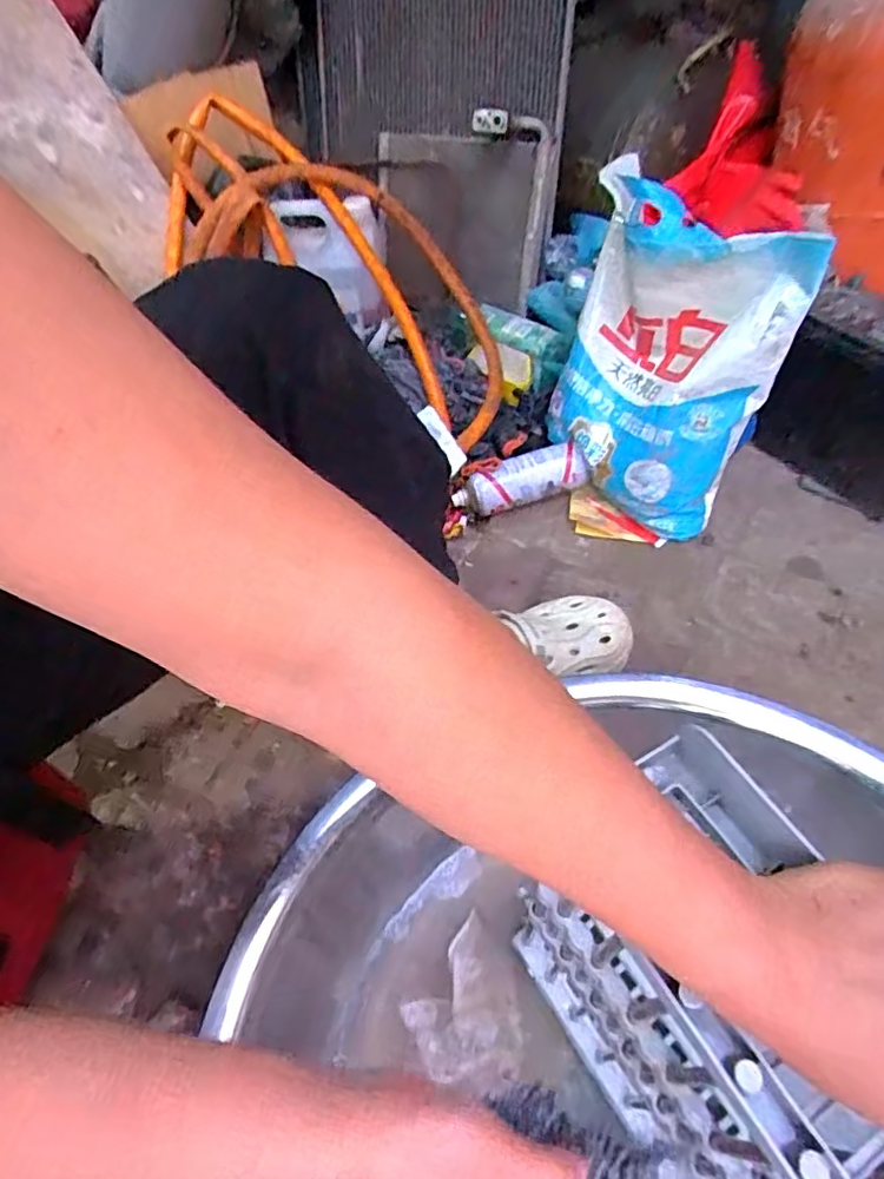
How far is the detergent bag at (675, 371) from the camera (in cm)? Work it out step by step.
Edges: (787, 233), (659, 541)
Physical size: about 39.8 cm
Size in the image = sqrt((787 - 659)^2 + (541 - 233)^2) = 334 px
Focal length: about 670 px
Depth = focal length * physical size / size in the image = 670 * 39.8 / 334 = 79.8 cm
